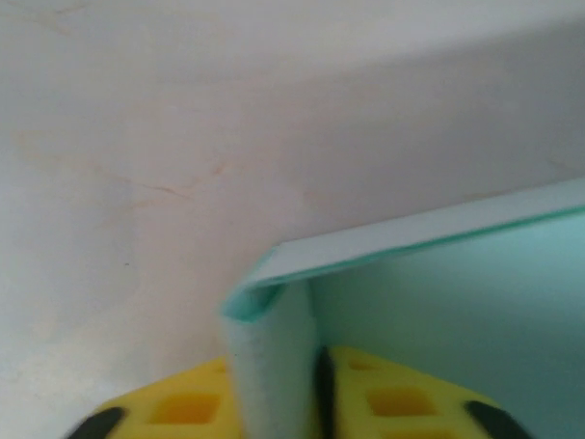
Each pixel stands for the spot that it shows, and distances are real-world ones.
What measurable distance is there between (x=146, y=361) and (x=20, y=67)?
0.256 feet

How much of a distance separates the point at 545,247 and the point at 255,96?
0.07 meters

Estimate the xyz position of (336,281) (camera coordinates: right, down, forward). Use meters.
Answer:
(0.010, 0.014, 0.084)

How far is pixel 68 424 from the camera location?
103 millimetres

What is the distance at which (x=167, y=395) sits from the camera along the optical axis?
0.218 ft

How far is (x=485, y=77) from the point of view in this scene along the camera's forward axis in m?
0.08

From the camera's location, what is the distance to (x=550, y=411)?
0.09m

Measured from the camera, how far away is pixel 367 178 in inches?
3.27

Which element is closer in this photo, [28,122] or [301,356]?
[301,356]

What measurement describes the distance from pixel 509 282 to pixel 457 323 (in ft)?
0.05

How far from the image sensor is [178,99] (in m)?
0.09

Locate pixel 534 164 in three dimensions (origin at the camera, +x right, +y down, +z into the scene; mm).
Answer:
(50, -11, 78)

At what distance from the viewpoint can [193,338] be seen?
3.71 inches

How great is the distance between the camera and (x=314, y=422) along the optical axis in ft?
0.24

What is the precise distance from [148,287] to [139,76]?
5.0cm

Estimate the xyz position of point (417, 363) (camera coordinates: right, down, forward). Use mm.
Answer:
(29, 33, 86)

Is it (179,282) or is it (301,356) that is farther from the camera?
(179,282)

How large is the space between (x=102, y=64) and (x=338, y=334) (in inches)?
3.24

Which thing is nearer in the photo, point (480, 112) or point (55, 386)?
point (480, 112)

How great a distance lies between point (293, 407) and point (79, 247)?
67 millimetres

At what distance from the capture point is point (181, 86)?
85 millimetres
